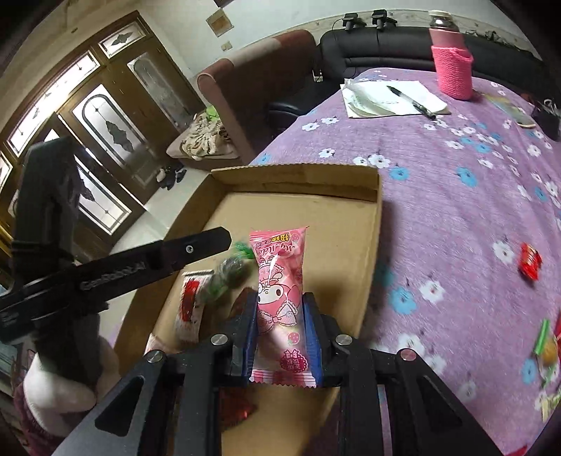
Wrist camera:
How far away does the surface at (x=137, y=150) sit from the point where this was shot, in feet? 7 feet or so.
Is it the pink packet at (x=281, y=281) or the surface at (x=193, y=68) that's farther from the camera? The farther one is the surface at (x=193, y=68).
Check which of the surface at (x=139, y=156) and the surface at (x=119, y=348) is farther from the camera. The surface at (x=139, y=156), I'd say.
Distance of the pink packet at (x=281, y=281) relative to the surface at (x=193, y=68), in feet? Close to 11 feet.
